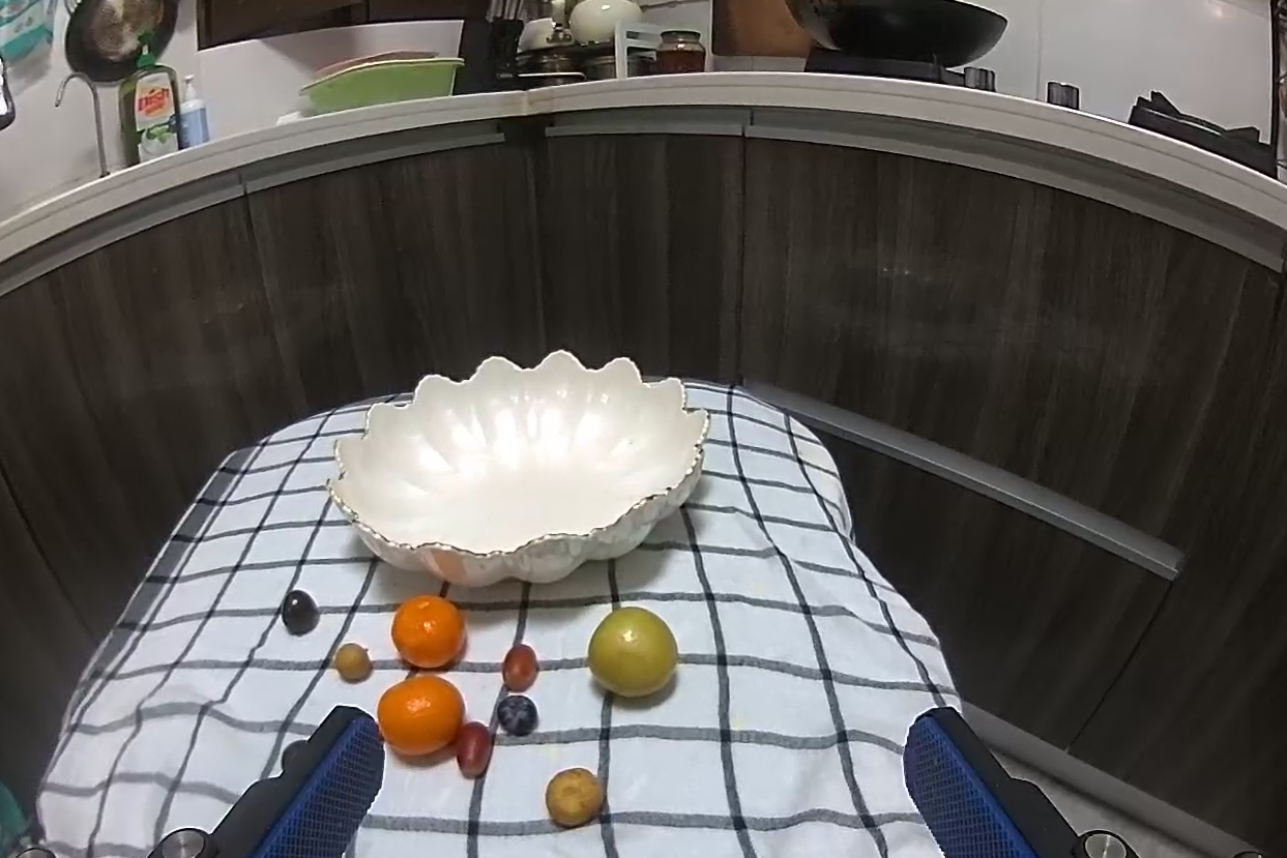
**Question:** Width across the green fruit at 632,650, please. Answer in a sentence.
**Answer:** Width-wise, the green fruit at 632,650 comes in at 4.5 cm.

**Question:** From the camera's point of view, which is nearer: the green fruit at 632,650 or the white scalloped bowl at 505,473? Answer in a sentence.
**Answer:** Looking at the green fruit at 632,650 and the white scalloped bowl at 505,473, what sits nearer the lens is the green fruit.

